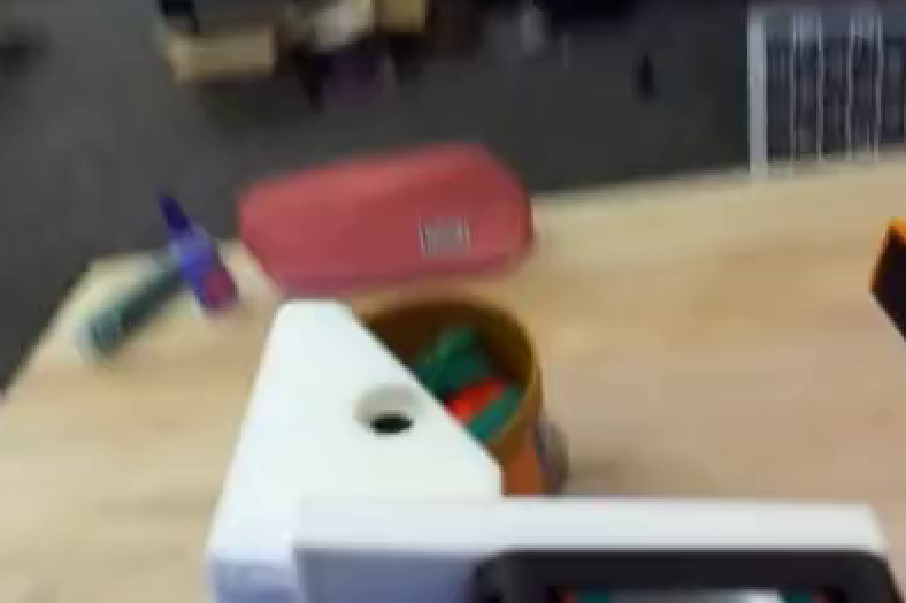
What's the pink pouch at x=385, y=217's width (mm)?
105mm
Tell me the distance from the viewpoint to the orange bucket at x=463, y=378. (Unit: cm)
47.6cm
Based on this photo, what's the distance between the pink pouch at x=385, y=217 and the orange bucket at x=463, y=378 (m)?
0.202m
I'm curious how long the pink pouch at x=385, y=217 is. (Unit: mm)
233mm
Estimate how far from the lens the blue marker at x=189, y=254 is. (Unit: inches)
26.8in
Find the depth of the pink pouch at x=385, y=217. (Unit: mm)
646mm
